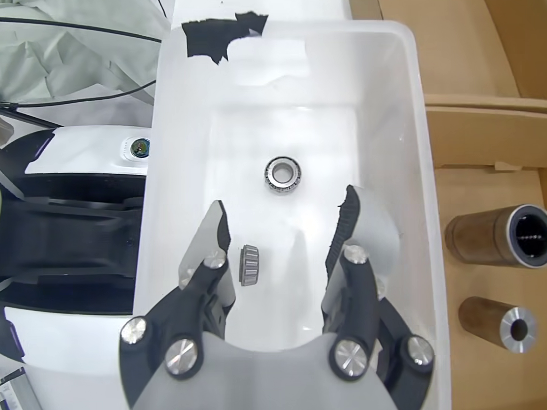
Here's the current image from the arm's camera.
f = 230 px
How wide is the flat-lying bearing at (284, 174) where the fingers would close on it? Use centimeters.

Looks like 3.8 centimeters.

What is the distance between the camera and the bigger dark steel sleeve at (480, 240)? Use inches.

The depth is 7.2 inches.

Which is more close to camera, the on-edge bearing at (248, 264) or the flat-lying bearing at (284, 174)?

The on-edge bearing.

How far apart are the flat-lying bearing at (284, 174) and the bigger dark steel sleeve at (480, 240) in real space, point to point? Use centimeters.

roughly 18.6 centimeters

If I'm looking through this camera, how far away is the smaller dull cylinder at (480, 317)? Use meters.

I'd estimate 0.187 meters.

